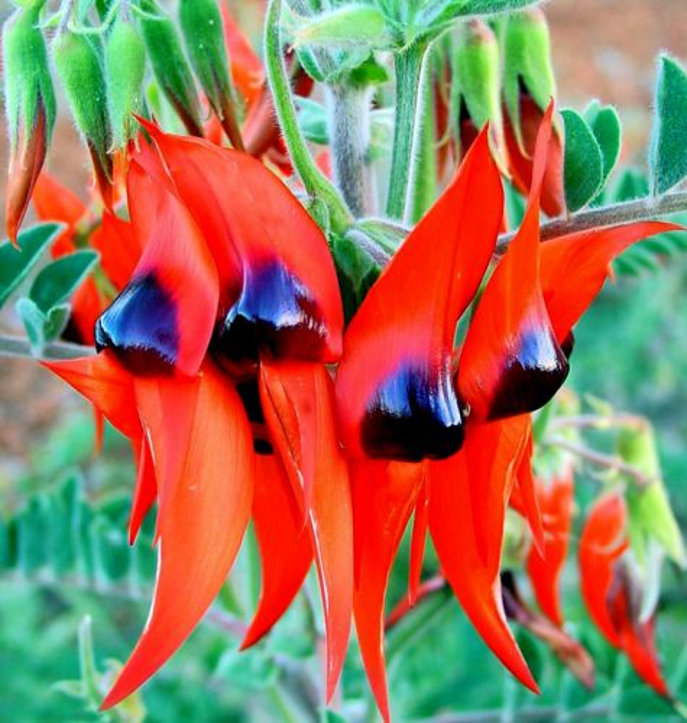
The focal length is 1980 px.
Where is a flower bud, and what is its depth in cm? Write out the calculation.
Position in the image: (530, 104)
Edges: (521, 12), (548, 214)
Apparent size = sqrt((548 - 521)**2 + (214 - 12)**2) = 204 px
True size ~ 3.6 cm
Depth = focal length * true size / apparent size = 1980 * 3.6 / 204 = 34.9 cm
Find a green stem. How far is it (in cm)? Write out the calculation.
Position in the image: (404, 126)
Edges: (395, 217), (414, 44)
Apparent size = sqrt((414 - 395)**2 + (217 - 44)**2) = 174 px
True size ~ 2.7 cm
Depth = focal length * true size / apparent size = 1980 * 2.7 / 174 = 30.7 cm
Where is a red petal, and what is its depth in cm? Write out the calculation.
Position in the image: (194, 524)
Edges: (116, 703), (229, 385)
Apparent size = sqrt((229 - 116)**2 + (703 - 385)**2) = 337 px
True size ~ 4.8 cm
Depth = focal length * true size / apparent size = 1980 * 4.8 / 337 = 28.2 cm
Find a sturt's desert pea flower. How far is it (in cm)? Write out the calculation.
Position in the image: (226, 394)
Edges: (204, 142), (248, 641)
Apparent size = sqrt((248 - 204)**2 + (641 - 142)**2) = 501 px
True size ~ 7.3 cm
Depth = focal length * true size / apparent size = 1980 * 7.3 / 501 = 28.9 cm
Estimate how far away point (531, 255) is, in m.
0.282
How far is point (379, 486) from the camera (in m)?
0.302
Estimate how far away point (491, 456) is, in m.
0.299
